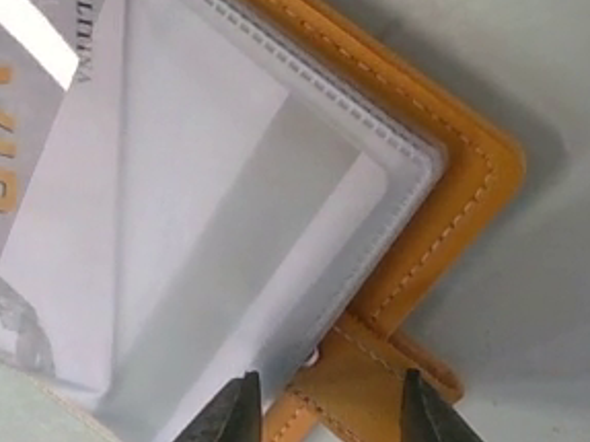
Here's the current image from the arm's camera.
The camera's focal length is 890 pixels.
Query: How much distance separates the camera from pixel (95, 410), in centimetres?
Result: 17.2 centimetres
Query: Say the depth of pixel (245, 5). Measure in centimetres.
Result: 12.7 centimetres
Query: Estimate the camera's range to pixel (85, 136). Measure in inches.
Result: 5.6 inches
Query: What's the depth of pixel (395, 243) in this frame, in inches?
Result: 5.3 inches
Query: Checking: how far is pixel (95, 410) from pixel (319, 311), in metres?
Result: 0.059 metres
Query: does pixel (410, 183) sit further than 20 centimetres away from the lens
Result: no
